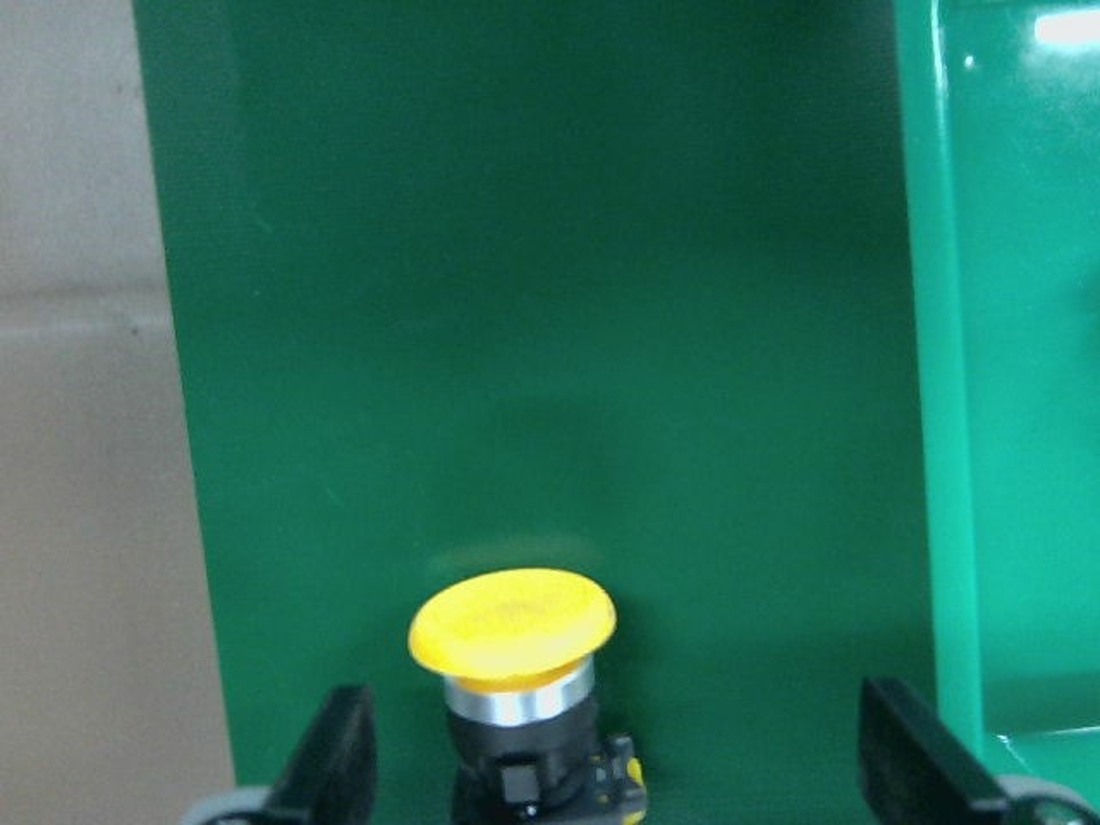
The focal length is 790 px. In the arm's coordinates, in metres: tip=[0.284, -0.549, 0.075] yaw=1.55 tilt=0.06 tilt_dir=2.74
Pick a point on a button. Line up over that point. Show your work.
Button: pixel (513, 624)
Going straight down, the gripper lands at: (612, 698)
Gap right in the image ~ -0.019 m
Gap up in the image ~ 0.021 m
Image right, in the arm's axes = (cos(yaw), sin(yaw)) = (cos(1.55), sin(1.55)) = (0.021, 1.000)
Image up, in the arm's axes = (-sin(yaw), cos(yaw)) = (-1.000, 0.021)
Move = gap right * image right + gap up * image up = -0.019 * (0.021, 1.000) + 0.021 * (-1.000, 0.021) = (-0.021, -0.019) m
New position = tip + move = (0.284, -0.549) + (-0.021, -0.019) = (0.263, -0.568) m
Length of the move = sqrt((-0.021)**2 + (-0.019)**2) = 0.028 m
Lined up to begin with (within 0.02 m)? 0.028 >= 0.02, so no
